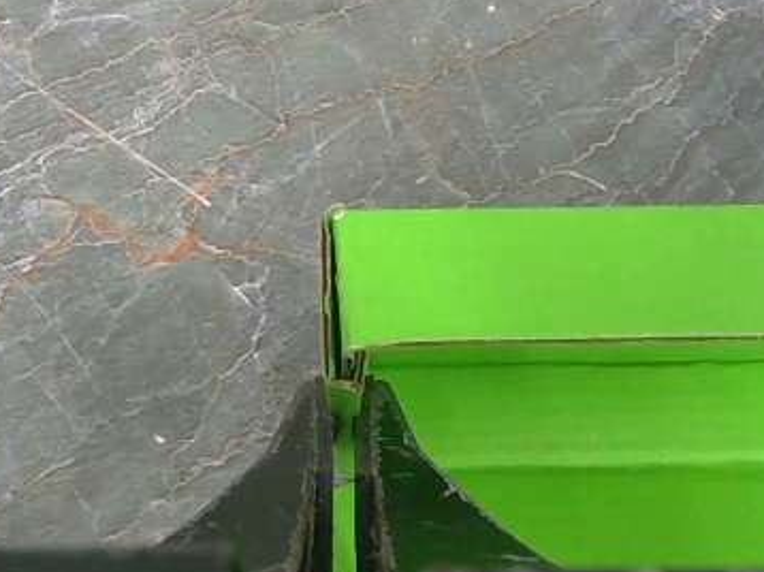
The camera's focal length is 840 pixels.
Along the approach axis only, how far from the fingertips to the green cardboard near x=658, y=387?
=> 0.020 m
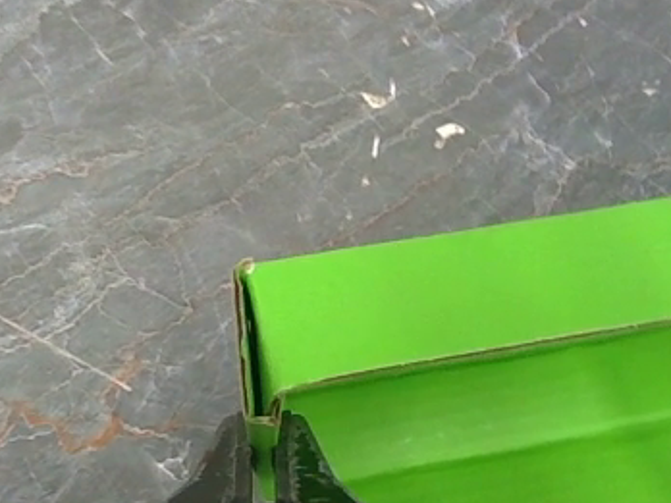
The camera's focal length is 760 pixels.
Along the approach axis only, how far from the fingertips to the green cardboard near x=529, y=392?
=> 0.030 m
